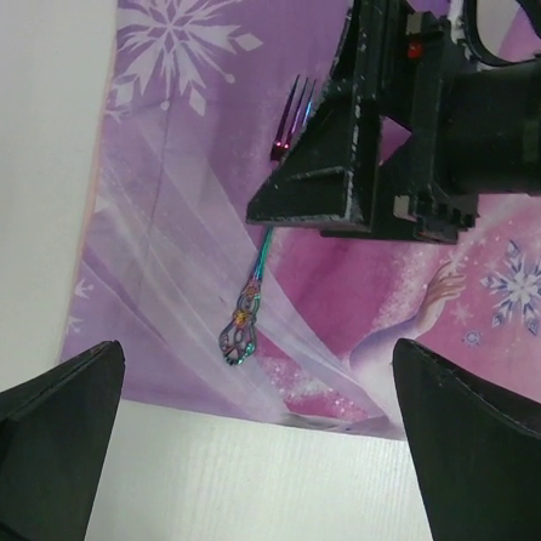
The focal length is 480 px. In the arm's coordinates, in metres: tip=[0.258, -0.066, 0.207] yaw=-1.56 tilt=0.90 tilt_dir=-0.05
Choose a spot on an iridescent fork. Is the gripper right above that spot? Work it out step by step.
Iridescent fork: at (238, 340)
Spot straight below the gripper: (241, 326)
Gap right in the picture ≈ -0.003 m
Gap up in the picture ≈ -0.010 m
Picture right, in the arm's axes = (cos(yaw), sin(yaw)) = (cos(-1.56), sin(-1.56)) = (0.011, -1.000)
Picture up, in the arm's axes = (-sin(yaw), cos(yaw)) = (1.000, 0.011)
Move = gap right * picture right + gap up * picture up = -0.003 * (0.011, -1.000) + (-0.010) * (1.000, 0.011) = (-0.010, 0.003) m
New position = tip + move = (0.258, -0.066) + (-0.010, 0.003) = (0.248, -0.063) m
Length of the move = sqrt((-0.010)^2 + 0.003^2) = 0.010 m
Lined up (within 0.02 m)? 0.010 < 0.02, so yes
